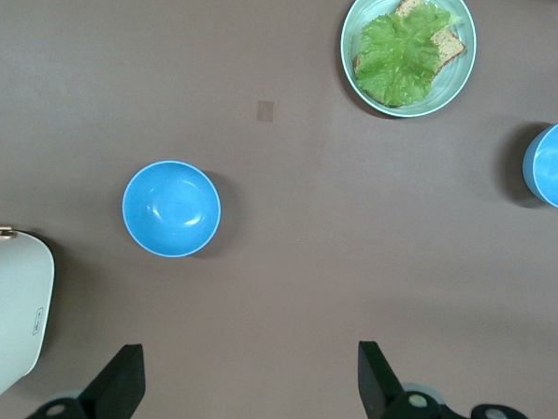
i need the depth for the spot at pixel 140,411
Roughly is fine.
Somewhere near 59 cm.
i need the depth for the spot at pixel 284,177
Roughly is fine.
Somewhere near 56 cm.
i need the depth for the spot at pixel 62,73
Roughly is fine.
Somewhere near 52 cm.
